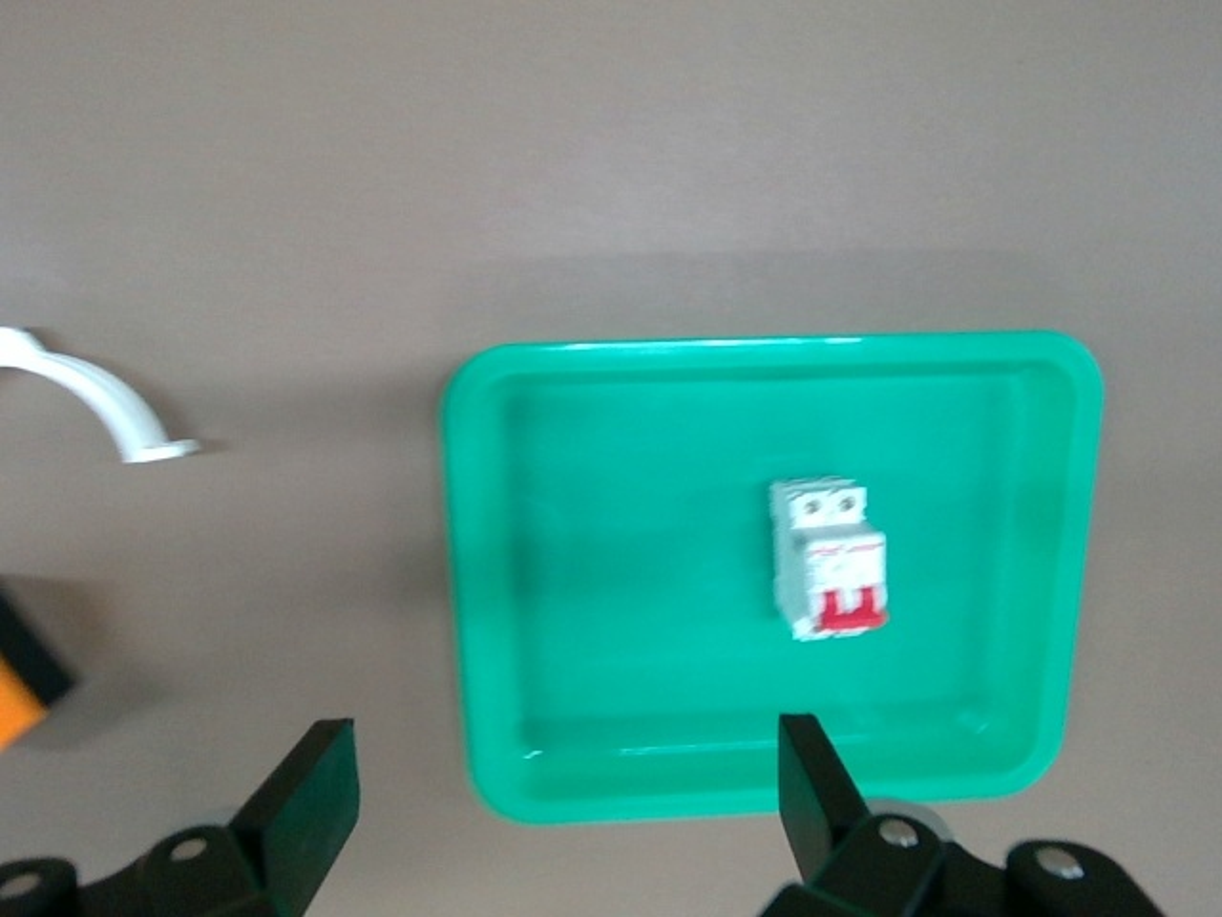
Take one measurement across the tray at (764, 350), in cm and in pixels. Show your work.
True size ≈ 33.2 cm
Opposite edges: (453, 586), (1083, 570)
Apparent size = √((1083 - 453)² + (586 - 570)²) = 630 px
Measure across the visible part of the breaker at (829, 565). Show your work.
True size ≈ 7.6 cm
Opposite edges: (826, 478), (833, 634)
Apparent size = √((833 - 826)² + (634 - 478)²) = 156 px
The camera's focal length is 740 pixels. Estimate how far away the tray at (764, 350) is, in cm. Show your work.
Distance from the camera = focal length × true size / apparent size = 740 × 33.2 / 630 = 39.0 cm
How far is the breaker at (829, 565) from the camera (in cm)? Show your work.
Distance from the camera = focal length × true size / apparent size = 740 × 7.6 / 156 = 36.1 cm
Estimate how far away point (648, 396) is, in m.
0.387
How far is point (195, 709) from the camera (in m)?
0.412
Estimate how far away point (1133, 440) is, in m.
0.408
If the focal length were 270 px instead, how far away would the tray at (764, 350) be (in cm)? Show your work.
Distance from the camera = focal length × true size / apparent size = 270 × 33.2 / 630 = 14.2 cm
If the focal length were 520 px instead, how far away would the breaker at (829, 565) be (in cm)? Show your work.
Distance from the camera = focal length × true size / apparent size = 520 × 7.6 / 156 = 25.3 cm
